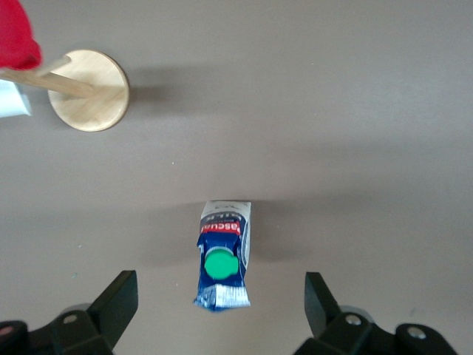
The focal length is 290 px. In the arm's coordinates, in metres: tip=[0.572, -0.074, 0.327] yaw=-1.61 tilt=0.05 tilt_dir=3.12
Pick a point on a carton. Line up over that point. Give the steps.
Carton: pixel (224, 255)
Going straight down, the gripper lands at: (232, 191)
Error right in the image ≈ -0.006 m
Error up in the image ≈ -0.035 m
Image right, in the arm's axes = (cos(yaw), sin(yaw)) = (cos(-1.61), sin(-1.61)) = (-0.039, -0.999)
Image up, in the arm's axes = (-sin(yaw), cos(yaw)) = (0.999, -0.039)
Move = error right × image right + error up × image up = -0.006 × (-0.039, -0.999) + (-0.035) × (0.999, -0.039) = (-0.035, 0.007) m
Goal = tip + move = (0.572, -0.074) + (-0.035, 0.007) = (0.537, -0.067) m
Length of the move = √((-0.035)² + 0.007²) = 0.036 m
Lined up to begin with (within 0.02 m)? 0.036 ≥ 0.02, so no
